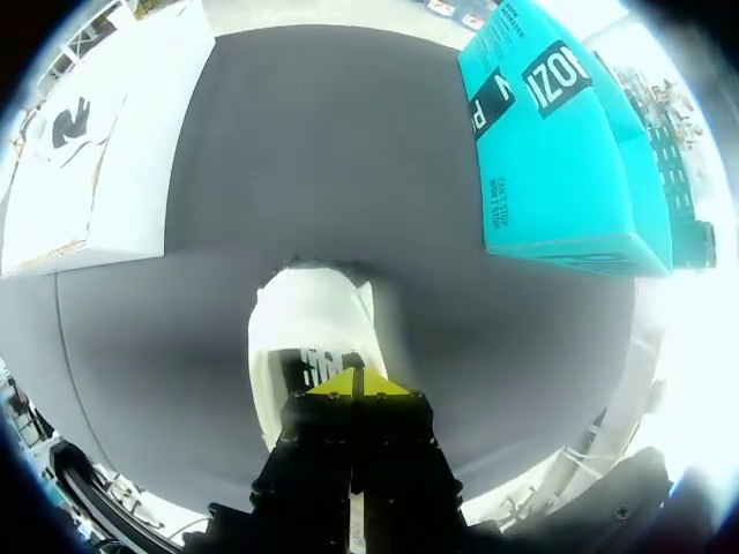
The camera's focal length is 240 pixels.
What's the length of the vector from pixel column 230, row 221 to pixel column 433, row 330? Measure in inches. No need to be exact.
8 inches
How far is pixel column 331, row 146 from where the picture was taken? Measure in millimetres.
192 millimetres
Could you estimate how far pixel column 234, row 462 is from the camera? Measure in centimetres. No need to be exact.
19 centimetres
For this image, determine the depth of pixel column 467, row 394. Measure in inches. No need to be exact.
9 inches
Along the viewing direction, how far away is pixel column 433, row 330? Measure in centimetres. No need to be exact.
21 centimetres
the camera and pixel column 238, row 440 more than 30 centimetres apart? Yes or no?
No
